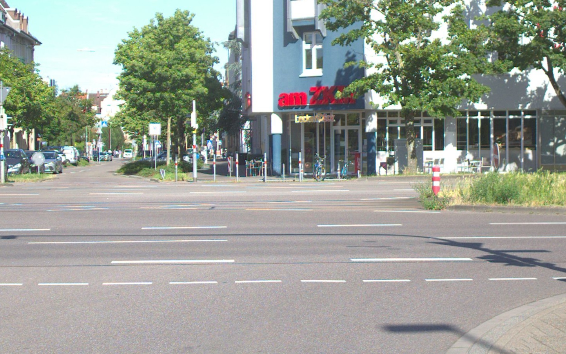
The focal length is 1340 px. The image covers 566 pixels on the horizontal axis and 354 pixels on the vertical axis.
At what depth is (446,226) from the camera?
903 inches

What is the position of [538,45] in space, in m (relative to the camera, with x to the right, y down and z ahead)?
(10.69, -5.44, 56.43)

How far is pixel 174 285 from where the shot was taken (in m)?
14.4

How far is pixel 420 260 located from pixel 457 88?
33211mm

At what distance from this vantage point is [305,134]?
64904 mm

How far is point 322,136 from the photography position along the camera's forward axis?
6469 centimetres

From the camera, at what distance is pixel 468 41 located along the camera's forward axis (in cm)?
5057

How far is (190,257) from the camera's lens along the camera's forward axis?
693 inches

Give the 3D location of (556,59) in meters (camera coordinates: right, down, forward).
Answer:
(12.16, -5.22, 60.13)

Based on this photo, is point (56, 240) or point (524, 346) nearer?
point (524, 346)

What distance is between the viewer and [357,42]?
174 feet

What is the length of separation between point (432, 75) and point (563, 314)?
129 ft

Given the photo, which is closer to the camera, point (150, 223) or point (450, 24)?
point (150, 223)

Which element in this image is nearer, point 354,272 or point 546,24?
point 354,272

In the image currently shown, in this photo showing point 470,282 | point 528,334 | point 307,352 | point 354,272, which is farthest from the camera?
point 354,272

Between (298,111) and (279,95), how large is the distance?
1.56 m

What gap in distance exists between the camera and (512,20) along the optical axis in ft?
181

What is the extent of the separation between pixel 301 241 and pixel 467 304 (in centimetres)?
731

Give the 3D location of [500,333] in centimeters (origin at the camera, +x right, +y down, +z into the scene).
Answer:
(181, 129, 1120)

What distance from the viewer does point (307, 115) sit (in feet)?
205

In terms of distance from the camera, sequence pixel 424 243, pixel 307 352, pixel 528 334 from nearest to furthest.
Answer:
pixel 307 352 → pixel 528 334 → pixel 424 243

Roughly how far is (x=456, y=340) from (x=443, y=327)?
0.77 m

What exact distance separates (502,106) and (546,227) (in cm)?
4039
